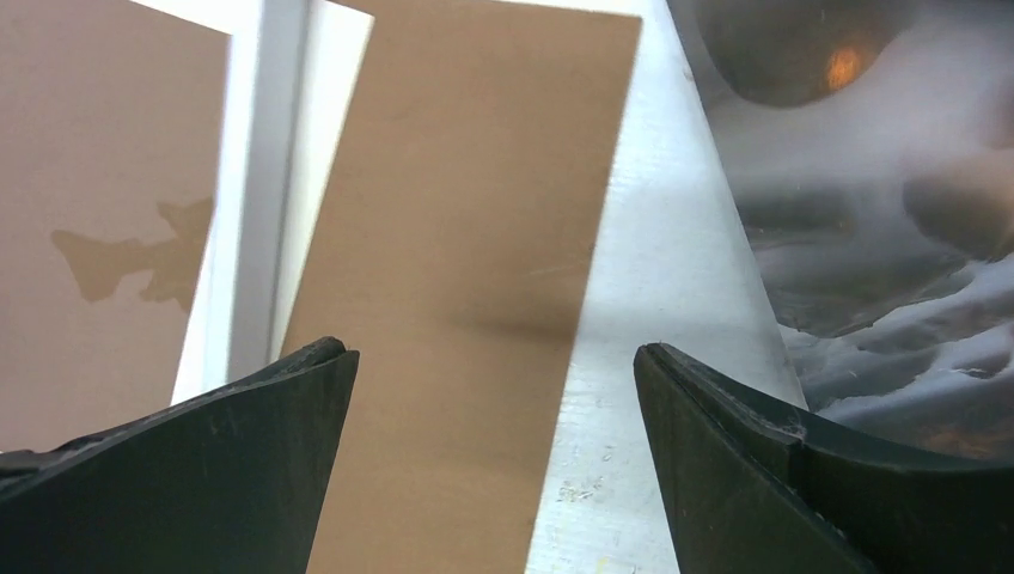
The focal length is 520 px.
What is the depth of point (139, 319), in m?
0.256
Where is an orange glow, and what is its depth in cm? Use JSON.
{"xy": [847, 59], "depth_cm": 17.6}
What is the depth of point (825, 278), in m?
0.187
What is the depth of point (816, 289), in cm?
18.9
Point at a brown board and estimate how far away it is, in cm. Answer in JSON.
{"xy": [445, 278], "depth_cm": 21.9}
